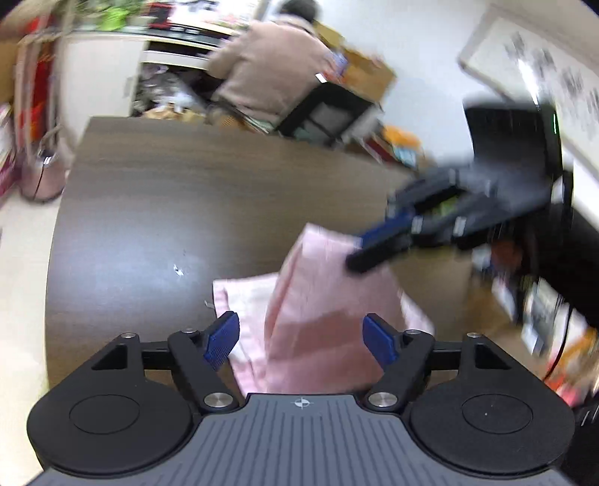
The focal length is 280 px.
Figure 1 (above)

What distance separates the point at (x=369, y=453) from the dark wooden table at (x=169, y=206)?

29.7cm.

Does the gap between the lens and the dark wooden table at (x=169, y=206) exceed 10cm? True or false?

True.

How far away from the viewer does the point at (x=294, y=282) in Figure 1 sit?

16.2cm.

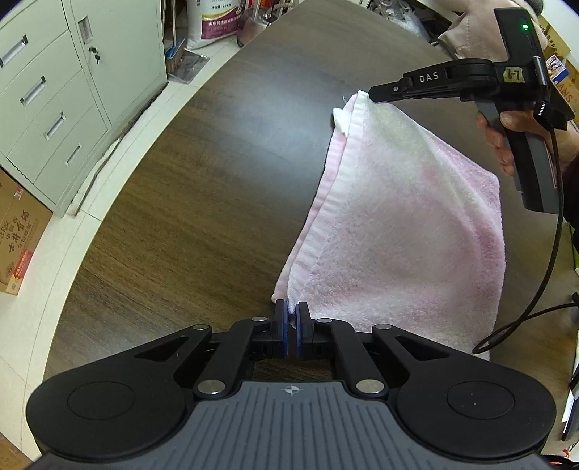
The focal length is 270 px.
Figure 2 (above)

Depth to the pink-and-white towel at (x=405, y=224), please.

24.1cm.

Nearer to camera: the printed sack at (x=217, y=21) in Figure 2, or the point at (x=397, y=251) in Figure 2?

The point at (x=397, y=251) in Figure 2.

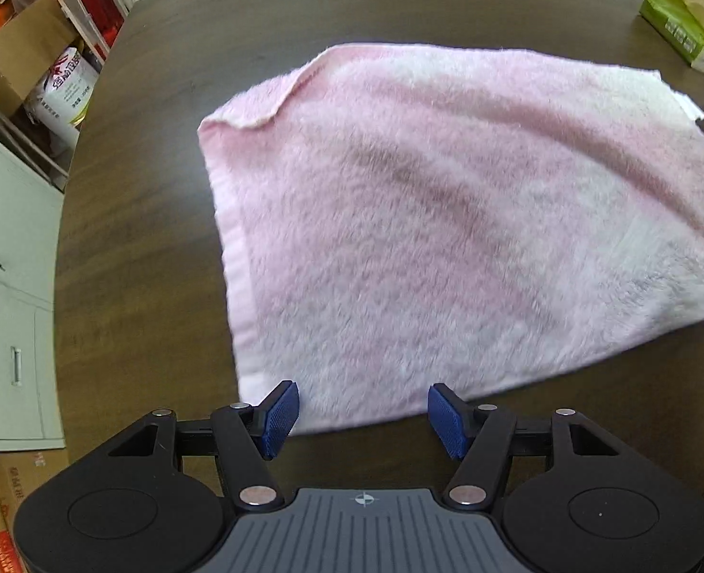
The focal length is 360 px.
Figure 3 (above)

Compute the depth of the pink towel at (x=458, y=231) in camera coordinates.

18.3cm.

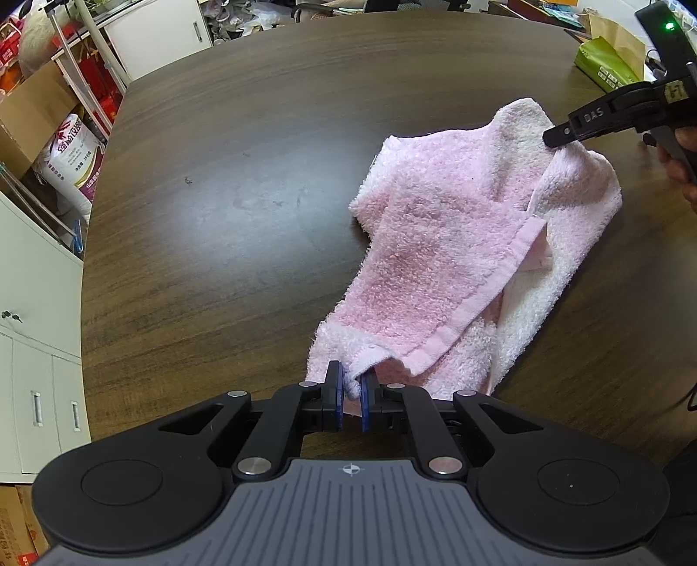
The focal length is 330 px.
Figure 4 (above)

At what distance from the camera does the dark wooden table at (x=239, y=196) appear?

25.3cm.

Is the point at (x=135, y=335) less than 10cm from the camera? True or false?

False.

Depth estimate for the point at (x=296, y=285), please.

22.0cm.

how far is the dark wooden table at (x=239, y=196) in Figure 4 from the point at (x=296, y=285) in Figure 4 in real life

10.0cm.

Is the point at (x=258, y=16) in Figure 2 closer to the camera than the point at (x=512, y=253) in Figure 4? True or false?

False.

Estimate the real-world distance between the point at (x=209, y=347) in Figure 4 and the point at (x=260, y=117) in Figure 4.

23.6cm.

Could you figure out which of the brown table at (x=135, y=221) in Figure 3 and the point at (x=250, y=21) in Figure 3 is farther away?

The point at (x=250, y=21) in Figure 3.

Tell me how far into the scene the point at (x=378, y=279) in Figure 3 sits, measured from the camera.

17.9cm.

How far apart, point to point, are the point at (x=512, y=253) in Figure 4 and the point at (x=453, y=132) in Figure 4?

14.8cm.

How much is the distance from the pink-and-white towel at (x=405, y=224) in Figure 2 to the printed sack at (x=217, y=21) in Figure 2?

151.5cm.

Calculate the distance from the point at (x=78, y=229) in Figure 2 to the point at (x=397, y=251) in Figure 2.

110.1cm.

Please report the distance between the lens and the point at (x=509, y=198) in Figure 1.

13.1cm.

